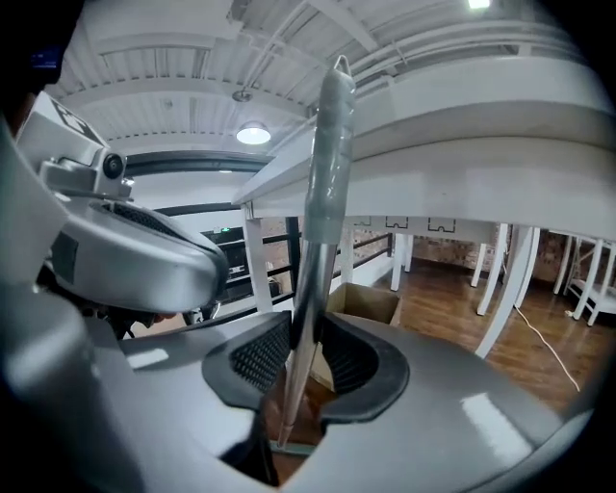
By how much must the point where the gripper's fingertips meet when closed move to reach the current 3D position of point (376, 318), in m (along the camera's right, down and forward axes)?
(0.352, 0.331, 0.541)

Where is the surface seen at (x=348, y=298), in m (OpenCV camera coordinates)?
(0.220, 0.303, 0.748)

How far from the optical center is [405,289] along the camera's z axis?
1.061m

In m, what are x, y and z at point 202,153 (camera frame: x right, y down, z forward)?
(-0.415, -0.349, 0.443)

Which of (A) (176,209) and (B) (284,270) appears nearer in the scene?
(A) (176,209)

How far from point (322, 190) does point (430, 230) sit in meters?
0.407

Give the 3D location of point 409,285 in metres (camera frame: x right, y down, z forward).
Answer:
(0.889, 0.379, 1.104)

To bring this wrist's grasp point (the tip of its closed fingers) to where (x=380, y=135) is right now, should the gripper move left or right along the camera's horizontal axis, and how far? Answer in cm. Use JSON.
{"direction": "right", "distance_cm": 4.8}

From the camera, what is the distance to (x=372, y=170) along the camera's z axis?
94 mm

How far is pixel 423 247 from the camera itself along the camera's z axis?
144.0cm

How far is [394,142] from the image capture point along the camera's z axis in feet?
0.233

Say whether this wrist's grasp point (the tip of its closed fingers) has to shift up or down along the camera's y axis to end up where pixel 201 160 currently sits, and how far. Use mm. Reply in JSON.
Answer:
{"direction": "up", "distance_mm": 377}

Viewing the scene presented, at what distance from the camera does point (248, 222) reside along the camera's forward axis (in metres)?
0.422

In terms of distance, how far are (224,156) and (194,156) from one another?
0.394 feet

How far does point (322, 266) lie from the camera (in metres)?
0.083

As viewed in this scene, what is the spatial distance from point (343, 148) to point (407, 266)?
5.526 feet

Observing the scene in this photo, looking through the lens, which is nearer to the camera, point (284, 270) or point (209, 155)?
point (209, 155)

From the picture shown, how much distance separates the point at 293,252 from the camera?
78.7cm

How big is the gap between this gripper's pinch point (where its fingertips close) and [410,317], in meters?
1.020

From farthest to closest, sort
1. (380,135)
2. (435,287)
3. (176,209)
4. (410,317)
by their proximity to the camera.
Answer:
(435,287) > (410,317) > (176,209) > (380,135)

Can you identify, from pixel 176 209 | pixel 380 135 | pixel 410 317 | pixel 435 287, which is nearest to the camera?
pixel 380 135

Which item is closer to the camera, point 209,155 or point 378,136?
point 378,136

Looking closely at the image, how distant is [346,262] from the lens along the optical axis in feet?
2.484

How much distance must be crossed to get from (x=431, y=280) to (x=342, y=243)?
1085 millimetres

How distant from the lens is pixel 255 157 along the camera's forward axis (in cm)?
57.2

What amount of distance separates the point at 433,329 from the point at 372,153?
1030 mm

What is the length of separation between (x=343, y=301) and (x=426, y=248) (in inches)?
53.85
